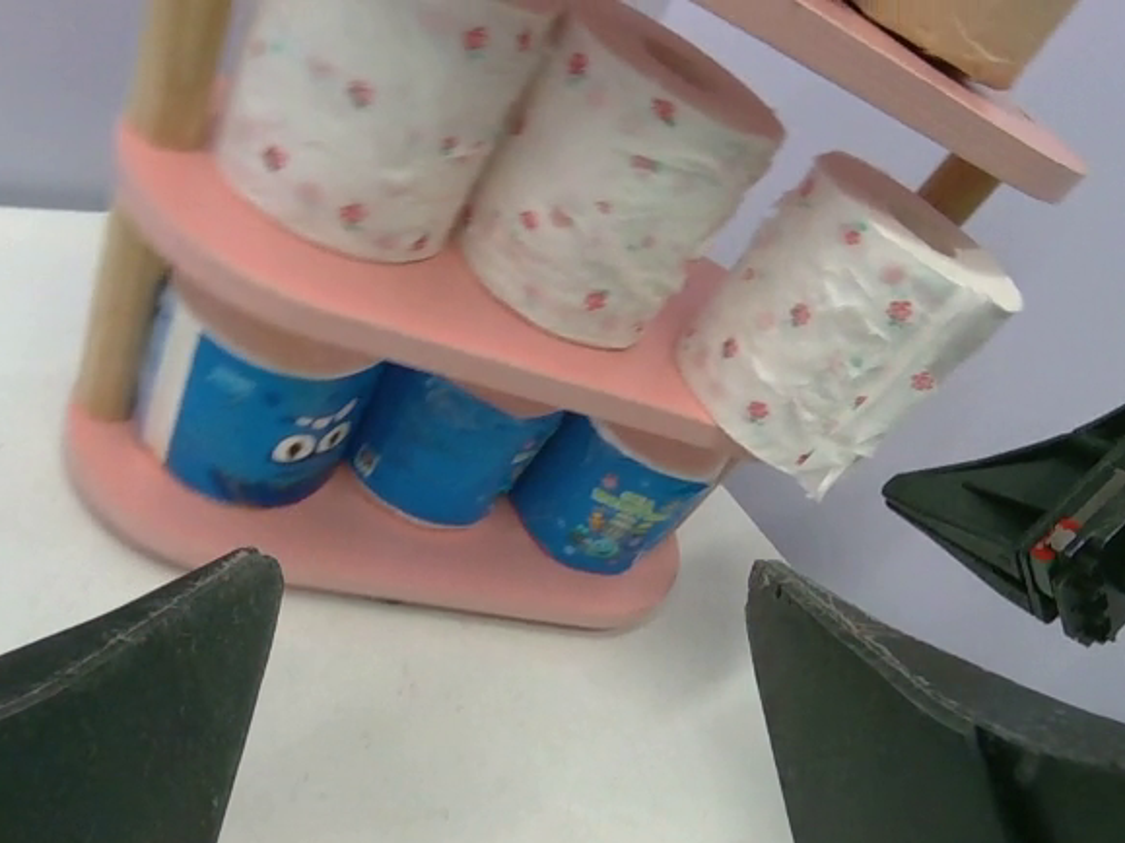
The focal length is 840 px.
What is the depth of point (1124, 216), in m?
0.550
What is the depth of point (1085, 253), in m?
0.568
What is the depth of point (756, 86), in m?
0.713
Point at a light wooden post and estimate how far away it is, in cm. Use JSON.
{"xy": [173, 63], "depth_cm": 31.7}
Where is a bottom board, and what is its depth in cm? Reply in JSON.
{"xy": [350, 548], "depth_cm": 46.3}
